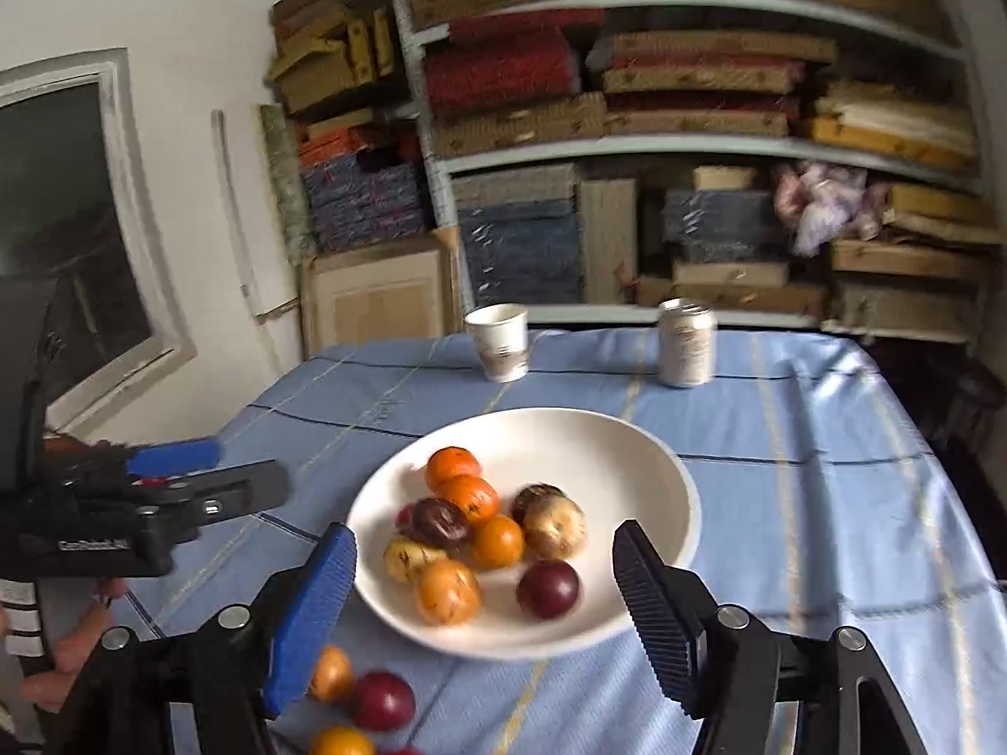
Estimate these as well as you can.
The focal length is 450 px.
I'm about to grab the orange. How wide is it? Use mm. Return JSON.
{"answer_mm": 34}
closest to cam between the can and the orange? Return JSON.
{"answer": "orange"}
Would a 30 mm slot accommodate the paper cup widthwise? Return JSON.
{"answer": false}
What's the range from the camera to the paper cup? Use mm. Return JSON.
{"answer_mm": 532}
How much does the paper cup measure along its longest side? Use mm. Return JSON.
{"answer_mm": 102}
